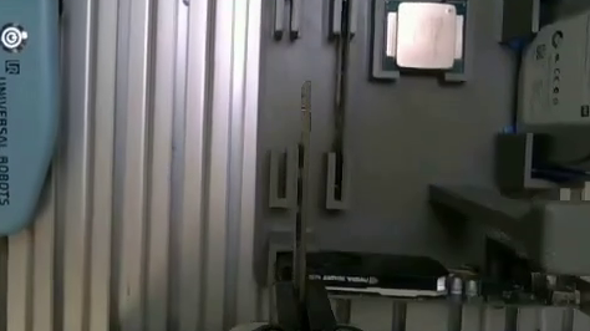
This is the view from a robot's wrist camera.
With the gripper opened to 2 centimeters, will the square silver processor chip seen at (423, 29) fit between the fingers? no
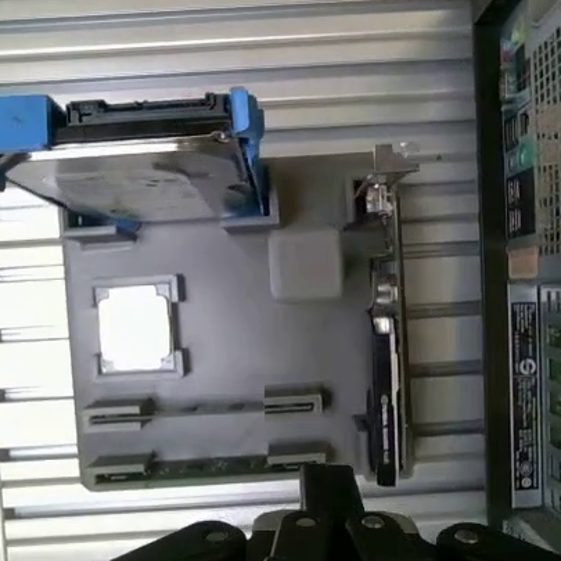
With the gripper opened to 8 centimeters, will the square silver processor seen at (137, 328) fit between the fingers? yes
